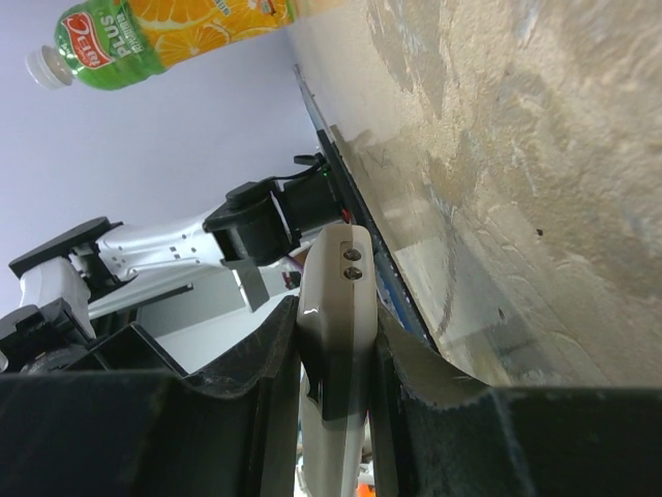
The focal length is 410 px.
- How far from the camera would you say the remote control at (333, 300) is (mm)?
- Its depth is about 110mm.
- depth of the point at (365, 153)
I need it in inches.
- The depth is 9.8in.
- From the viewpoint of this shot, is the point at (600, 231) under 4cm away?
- Nope
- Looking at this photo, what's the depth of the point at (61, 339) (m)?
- Around 0.315m.
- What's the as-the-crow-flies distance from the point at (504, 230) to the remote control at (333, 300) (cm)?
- Looks like 4.7cm.
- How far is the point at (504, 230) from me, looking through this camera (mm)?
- About 86mm from the camera.
